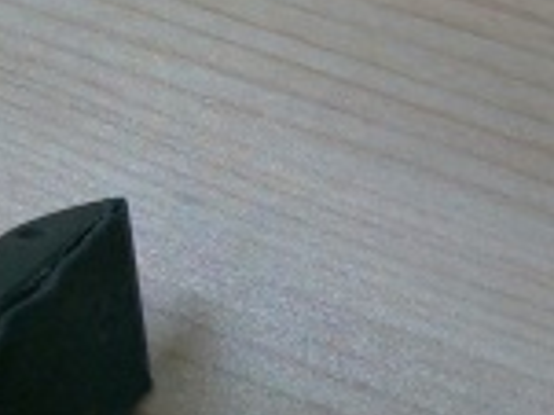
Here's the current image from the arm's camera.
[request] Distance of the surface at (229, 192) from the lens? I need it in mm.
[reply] 110 mm
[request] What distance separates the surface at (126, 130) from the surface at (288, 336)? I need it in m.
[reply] 0.04 m
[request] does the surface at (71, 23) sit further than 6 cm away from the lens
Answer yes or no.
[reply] yes
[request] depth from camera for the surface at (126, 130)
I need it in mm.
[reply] 117 mm
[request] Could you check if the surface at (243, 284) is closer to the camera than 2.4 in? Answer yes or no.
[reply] no
